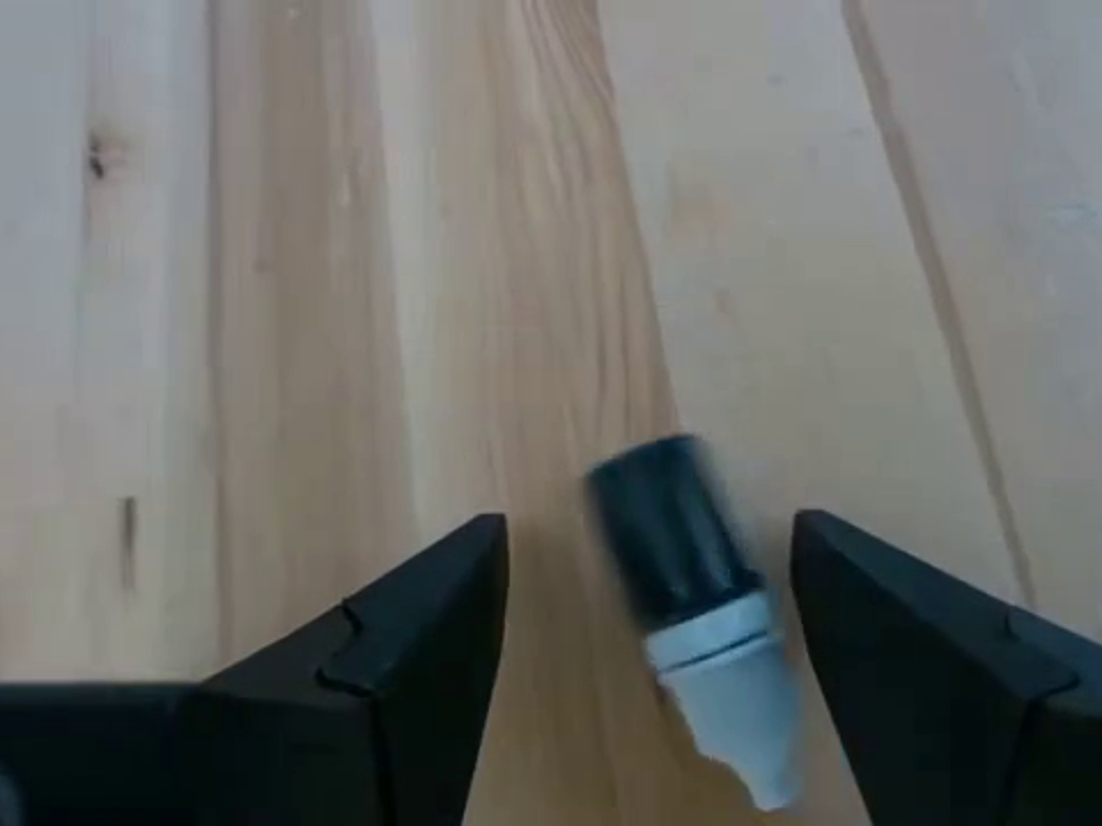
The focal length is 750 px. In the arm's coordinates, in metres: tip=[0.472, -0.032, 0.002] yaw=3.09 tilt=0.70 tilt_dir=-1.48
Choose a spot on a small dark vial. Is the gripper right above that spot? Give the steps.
Small dark vial: pixel (687, 577)
Where the gripper would land: (656, 550)
Gap right in the image ~ 0.004 m
Gap up in the image ~ -0.005 m
Image right, in the arm's axes = (cos(yaw), sin(yaw)) = (cos(3.09), sin(3.09)) = (-0.999, 0.052)
Image up, in the arm's axes = (-sin(yaw), cos(yaw)) = (-0.052, -0.999)
Move = gap right * image right + gap up * image up = 0.004 * (-0.999, 0.052) + (-0.005) * (-0.052, -0.999) = (-0.004, 0.005) m
Goal = tip + move = (0.472, -0.032) + (-0.004, 0.005) = (0.468, -0.027) m
Distance to move = sqrt((-0.004)**2 + 0.005**2) = 0.006 m
Lined up (within 0.02 m)? 0.006 < 0.02, so yes
